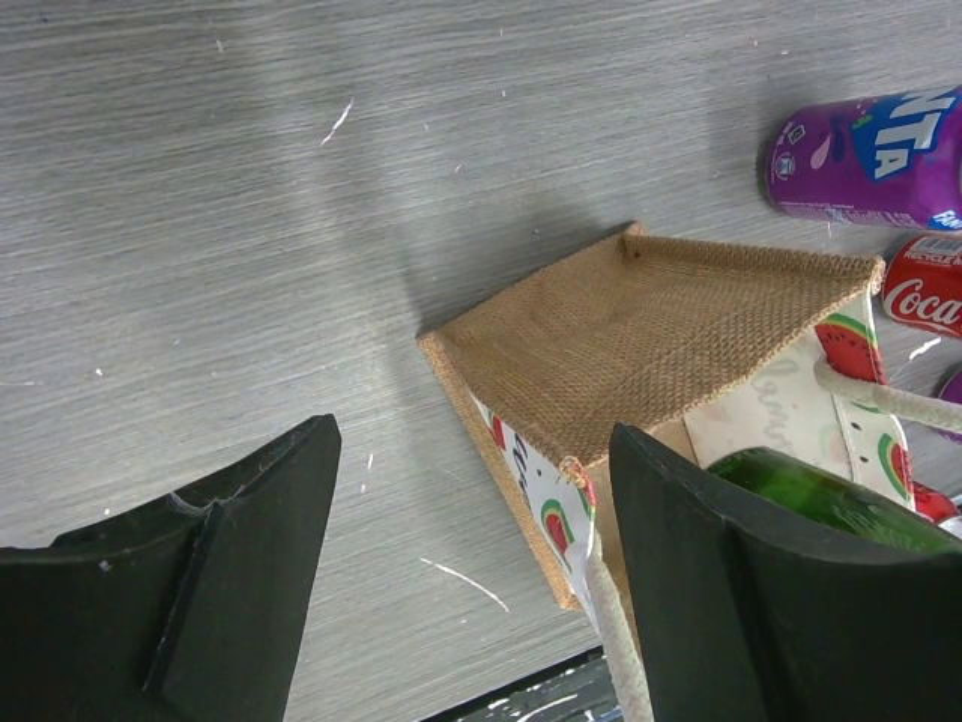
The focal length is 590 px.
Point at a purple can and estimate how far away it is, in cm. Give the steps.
Pixel: (874, 161)
Edge pixels: (862, 98), (862, 223)
Span in pixels = 223 - 98 = 125 px
True span: about 6.2 cm
Depth = focal length * true span / span in pixels = 590 * 6.2 / 125 = 29.3 cm
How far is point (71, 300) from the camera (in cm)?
25.9
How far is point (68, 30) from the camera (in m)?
0.231
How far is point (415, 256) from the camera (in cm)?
30.1
